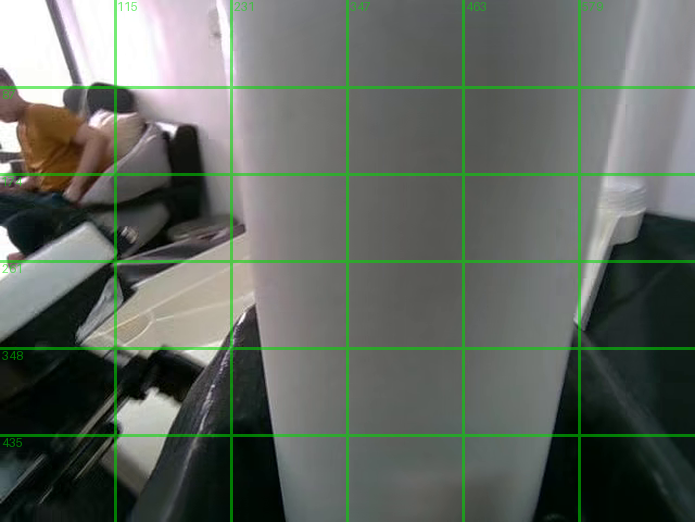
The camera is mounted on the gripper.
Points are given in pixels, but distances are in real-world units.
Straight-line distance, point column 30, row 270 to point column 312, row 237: 0.109 meters.
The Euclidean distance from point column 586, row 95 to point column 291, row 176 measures 0.033 meters.
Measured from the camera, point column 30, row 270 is 0.120 meters away.
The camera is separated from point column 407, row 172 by 0.046 meters.
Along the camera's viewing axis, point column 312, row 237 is 0.051 meters out.
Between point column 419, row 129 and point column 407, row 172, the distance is 0.005 meters.
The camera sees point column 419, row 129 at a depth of 0.044 meters.
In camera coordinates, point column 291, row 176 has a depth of 0.050 meters.
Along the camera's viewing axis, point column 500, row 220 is 0.049 meters out.
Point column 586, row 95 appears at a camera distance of 0.047 meters.
